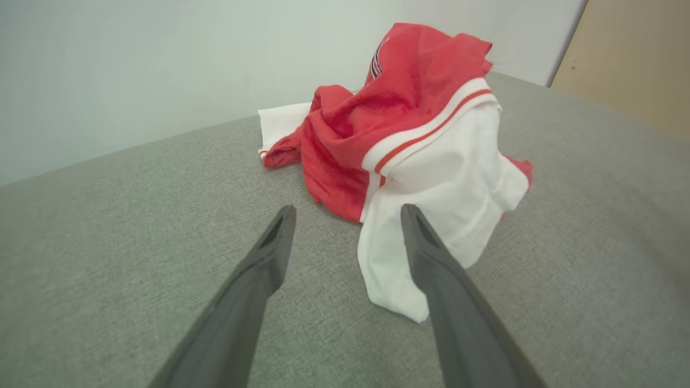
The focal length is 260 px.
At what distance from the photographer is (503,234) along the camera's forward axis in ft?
0.621

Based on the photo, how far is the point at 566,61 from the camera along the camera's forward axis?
3.467ft

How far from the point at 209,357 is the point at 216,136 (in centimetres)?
26.9

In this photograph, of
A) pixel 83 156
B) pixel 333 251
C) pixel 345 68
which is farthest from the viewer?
pixel 345 68

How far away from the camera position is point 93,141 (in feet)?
1.258

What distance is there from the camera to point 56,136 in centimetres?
35.5

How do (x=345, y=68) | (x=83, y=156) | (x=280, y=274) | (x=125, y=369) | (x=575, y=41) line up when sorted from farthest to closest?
(x=575, y=41) → (x=345, y=68) → (x=83, y=156) → (x=125, y=369) → (x=280, y=274)

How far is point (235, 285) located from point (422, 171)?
0.336 ft

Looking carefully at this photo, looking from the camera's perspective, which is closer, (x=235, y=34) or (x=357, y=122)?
(x=357, y=122)

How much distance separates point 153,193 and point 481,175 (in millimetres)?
226

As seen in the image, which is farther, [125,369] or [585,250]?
[585,250]

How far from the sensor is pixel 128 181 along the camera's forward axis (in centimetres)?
20.9

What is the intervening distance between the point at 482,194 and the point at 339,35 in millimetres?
509

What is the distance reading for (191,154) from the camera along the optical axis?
246 millimetres

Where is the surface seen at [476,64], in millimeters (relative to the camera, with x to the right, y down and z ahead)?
(74, -80, 145)

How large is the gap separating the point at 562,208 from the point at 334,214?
0.195 metres

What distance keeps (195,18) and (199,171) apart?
310mm

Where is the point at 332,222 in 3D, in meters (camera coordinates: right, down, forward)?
(-0.009, 0.011, 0.183)

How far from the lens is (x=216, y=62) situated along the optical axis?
1.374 ft

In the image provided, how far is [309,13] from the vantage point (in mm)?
454

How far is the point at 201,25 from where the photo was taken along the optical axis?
1.255 ft

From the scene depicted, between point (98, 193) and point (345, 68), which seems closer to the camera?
point (98, 193)

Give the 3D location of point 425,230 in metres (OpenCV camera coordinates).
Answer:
(0.029, 0.009, 0.095)
